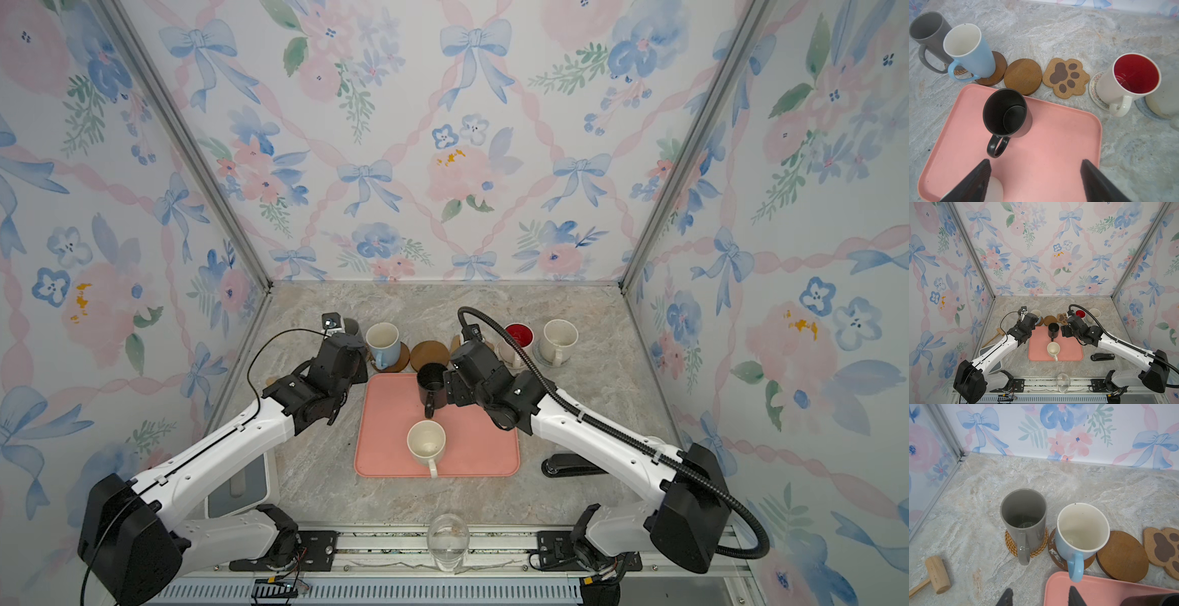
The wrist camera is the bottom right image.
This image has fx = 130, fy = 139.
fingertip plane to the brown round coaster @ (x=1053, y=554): 16.6 centimetres
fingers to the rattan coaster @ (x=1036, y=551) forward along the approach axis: 17.7 centimetres
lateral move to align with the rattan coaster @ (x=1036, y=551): Left 0.2 centimetres
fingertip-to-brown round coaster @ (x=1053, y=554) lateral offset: Right 3.7 centimetres
